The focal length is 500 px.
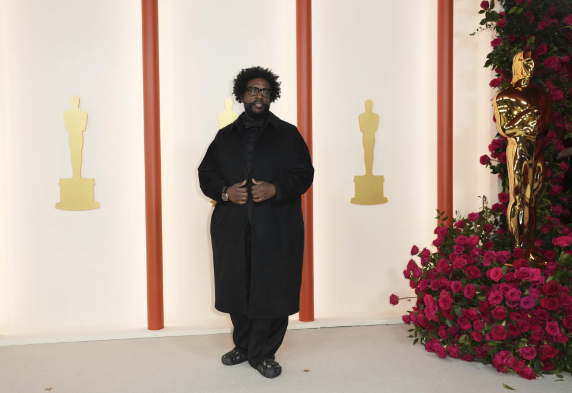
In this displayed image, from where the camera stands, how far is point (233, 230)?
2.59 meters

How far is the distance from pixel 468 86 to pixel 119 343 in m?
2.99

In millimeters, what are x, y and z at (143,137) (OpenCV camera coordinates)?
(-971, -401, 3371)

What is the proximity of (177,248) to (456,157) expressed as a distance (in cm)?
212

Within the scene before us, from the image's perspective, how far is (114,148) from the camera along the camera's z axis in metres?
3.33

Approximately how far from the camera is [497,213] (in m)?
3.32

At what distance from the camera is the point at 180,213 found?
341 centimetres

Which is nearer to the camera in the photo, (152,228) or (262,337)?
(262,337)

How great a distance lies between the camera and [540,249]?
9.79ft

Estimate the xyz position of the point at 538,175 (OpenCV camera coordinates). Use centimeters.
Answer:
(144, -12, 282)

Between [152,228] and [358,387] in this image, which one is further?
[152,228]

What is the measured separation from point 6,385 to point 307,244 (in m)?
1.88

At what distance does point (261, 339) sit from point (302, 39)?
1.97 metres

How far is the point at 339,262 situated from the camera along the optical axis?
3584 millimetres

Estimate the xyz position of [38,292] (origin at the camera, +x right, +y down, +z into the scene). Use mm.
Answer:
(-1640, 635, 3283)

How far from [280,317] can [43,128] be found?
2010 millimetres

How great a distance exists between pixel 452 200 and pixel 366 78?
1.08 meters

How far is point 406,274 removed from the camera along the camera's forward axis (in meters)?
3.00

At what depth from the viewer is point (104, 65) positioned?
329cm

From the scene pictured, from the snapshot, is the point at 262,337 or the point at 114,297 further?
the point at 114,297

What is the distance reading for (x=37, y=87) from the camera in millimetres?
3230
